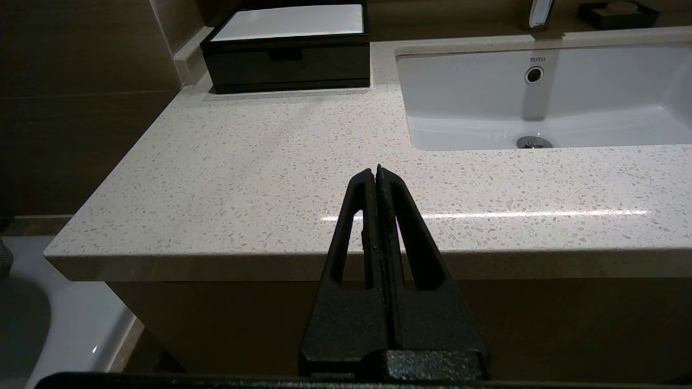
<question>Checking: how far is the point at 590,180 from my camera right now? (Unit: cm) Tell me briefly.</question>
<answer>Roughly 30.9 centimeters.</answer>
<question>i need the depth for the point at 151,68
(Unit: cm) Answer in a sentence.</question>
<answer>The point at 151,68 sits about 48.1 centimeters away.</answer>
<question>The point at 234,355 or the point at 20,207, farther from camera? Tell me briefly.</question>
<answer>the point at 20,207</answer>
